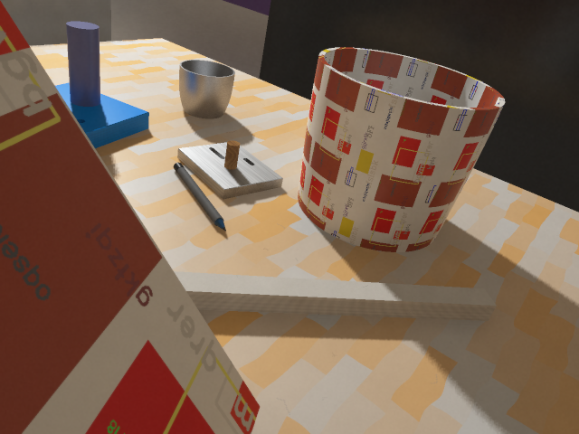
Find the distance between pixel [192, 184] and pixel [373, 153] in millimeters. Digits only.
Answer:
139
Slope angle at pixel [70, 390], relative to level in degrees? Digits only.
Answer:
54
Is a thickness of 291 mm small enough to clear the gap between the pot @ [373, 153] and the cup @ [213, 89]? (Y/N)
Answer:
N
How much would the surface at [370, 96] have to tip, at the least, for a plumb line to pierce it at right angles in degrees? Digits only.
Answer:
88
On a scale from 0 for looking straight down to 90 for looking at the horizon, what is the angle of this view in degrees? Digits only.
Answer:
59
